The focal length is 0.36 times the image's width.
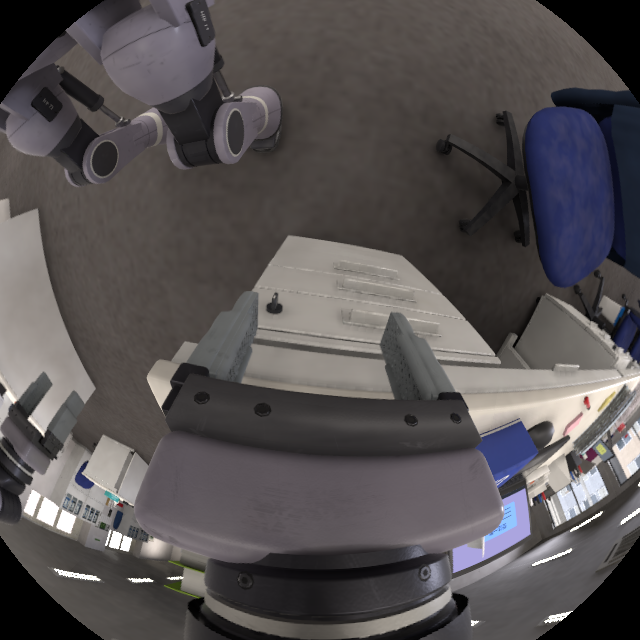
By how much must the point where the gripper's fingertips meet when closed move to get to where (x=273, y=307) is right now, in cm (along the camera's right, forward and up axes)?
(-6.0, 13.2, 1.6)

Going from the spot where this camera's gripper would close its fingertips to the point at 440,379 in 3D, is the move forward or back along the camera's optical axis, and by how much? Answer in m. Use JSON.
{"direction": "back", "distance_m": 0.060}

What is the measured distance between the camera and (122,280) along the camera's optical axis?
826 mm

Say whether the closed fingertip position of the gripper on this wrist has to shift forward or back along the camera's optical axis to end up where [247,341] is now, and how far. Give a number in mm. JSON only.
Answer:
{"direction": "back", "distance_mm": 25}

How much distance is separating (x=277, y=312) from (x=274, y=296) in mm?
21

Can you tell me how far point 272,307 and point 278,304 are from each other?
0.058ft

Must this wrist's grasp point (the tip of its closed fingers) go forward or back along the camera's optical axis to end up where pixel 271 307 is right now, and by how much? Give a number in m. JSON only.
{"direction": "forward", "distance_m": 0.133}

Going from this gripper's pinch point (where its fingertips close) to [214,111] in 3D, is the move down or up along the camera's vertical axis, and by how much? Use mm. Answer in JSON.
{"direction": "up", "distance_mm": 300}

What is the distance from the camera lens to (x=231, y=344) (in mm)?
95

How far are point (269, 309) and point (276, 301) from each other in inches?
0.53

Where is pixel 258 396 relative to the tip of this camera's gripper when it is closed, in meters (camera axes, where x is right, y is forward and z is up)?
(-0.019, -0.092, -0.022)

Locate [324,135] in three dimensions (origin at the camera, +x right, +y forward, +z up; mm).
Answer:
(14, 579, 589)

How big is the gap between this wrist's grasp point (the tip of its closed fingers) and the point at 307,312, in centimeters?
15.6

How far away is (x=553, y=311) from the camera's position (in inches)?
28.80

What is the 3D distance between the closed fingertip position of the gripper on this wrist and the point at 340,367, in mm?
76

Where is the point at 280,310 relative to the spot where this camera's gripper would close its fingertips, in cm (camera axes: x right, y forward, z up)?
(-5.2, 13.9, 1.2)

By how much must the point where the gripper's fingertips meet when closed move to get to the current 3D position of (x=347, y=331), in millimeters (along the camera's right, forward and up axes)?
(32, 131, -14)

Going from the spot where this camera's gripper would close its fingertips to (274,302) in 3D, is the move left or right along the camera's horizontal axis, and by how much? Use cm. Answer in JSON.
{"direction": "left", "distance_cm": 5.8}

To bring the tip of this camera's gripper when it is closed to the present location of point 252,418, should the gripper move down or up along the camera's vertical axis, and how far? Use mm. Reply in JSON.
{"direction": "down", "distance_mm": 25}

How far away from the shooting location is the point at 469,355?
0.280m
